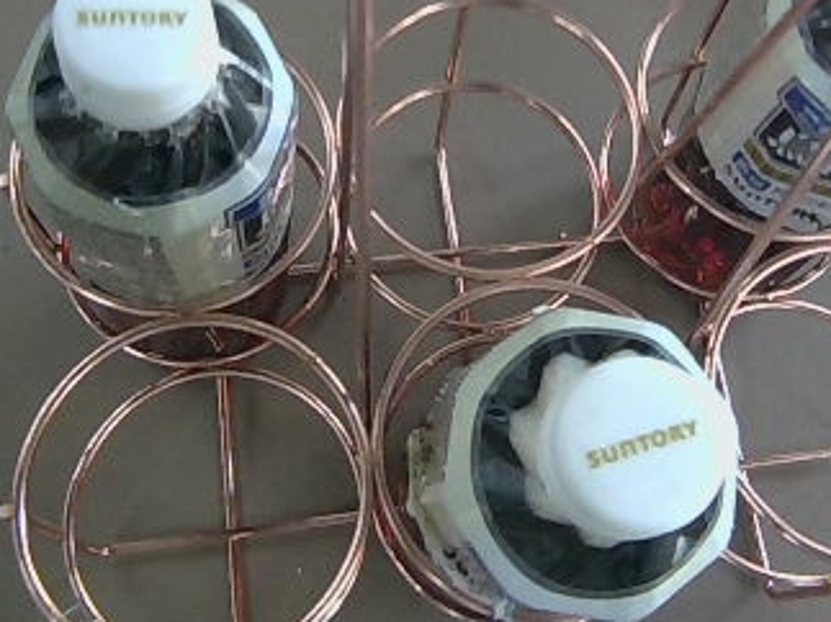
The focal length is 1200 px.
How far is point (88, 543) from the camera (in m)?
0.393
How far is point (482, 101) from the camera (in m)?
0.468
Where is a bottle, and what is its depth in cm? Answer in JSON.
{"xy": [153, 106], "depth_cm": 22.9}
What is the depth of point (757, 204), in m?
0.339
